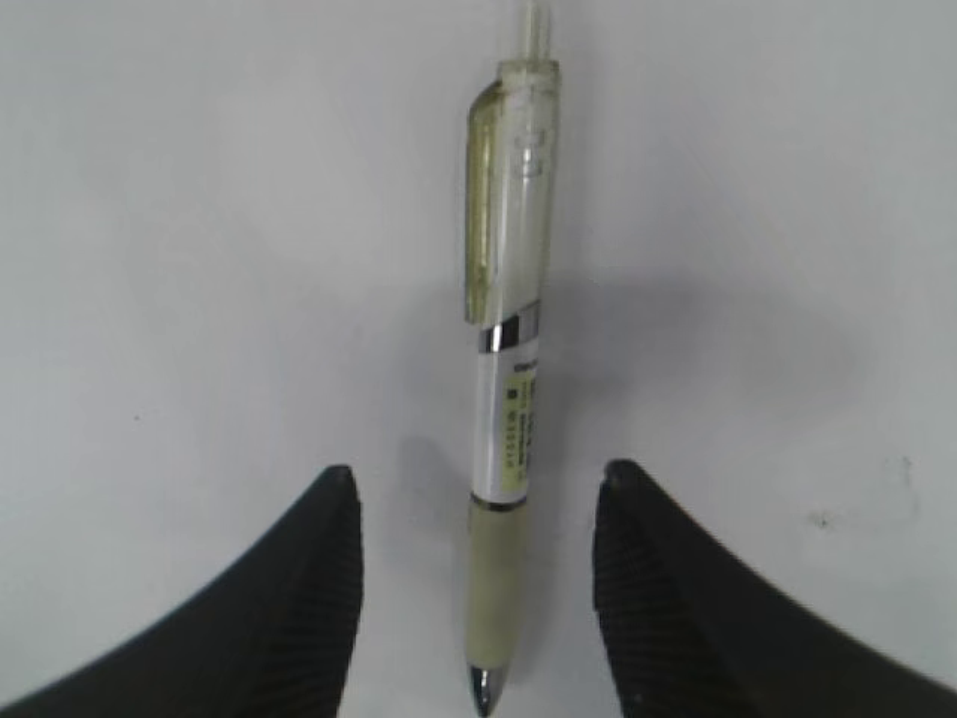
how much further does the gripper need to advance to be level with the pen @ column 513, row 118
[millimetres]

33 mm

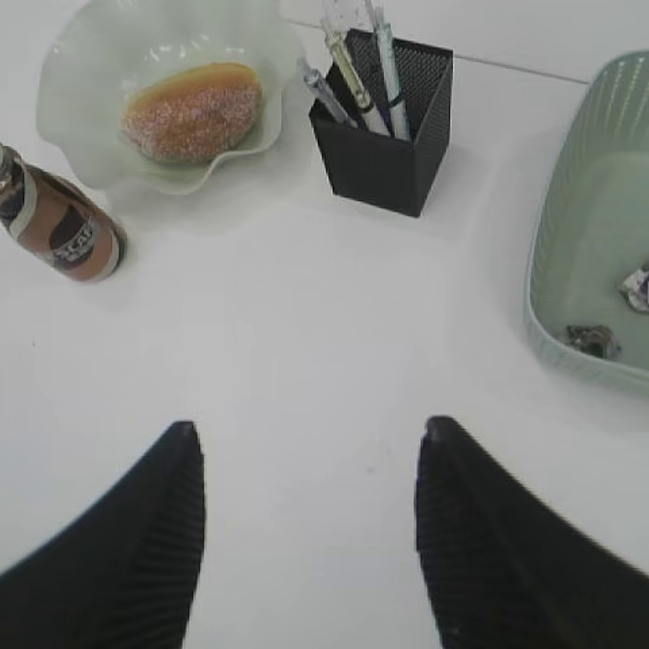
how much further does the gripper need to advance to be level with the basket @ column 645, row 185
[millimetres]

360 mm

